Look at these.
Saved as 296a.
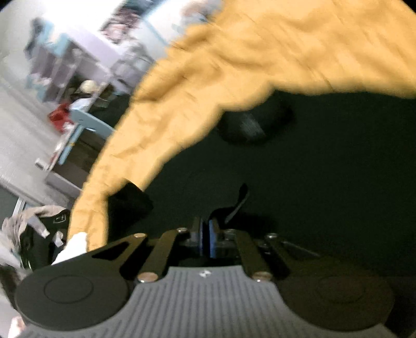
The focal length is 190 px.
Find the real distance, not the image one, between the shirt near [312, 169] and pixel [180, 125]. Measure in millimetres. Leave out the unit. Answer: 368
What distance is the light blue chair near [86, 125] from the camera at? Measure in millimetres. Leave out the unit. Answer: 1150
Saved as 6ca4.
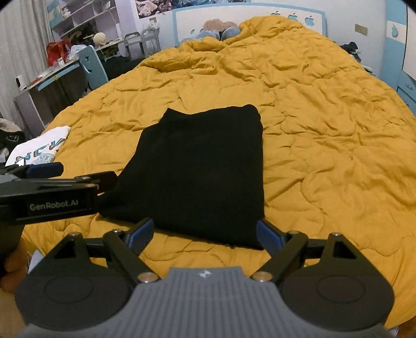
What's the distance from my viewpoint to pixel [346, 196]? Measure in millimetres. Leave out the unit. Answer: 266
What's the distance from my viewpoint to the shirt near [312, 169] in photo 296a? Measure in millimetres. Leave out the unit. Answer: 217
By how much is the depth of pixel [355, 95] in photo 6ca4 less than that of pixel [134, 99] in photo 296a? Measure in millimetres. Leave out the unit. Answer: 409
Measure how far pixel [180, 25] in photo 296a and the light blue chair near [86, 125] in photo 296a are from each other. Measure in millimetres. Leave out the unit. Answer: 1178
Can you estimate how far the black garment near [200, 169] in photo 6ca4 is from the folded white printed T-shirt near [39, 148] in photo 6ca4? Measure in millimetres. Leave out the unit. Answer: 602
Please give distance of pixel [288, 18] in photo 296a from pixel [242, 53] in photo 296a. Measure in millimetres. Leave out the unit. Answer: 168
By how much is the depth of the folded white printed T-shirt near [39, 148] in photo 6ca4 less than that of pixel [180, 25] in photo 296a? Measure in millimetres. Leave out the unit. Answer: 852
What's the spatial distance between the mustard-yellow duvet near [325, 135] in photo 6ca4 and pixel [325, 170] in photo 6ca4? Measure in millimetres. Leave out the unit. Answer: 154
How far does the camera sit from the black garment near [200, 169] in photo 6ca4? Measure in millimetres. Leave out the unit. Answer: 339
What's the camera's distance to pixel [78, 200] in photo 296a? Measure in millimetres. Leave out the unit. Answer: 641
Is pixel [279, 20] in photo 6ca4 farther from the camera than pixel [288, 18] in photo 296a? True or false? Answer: True.
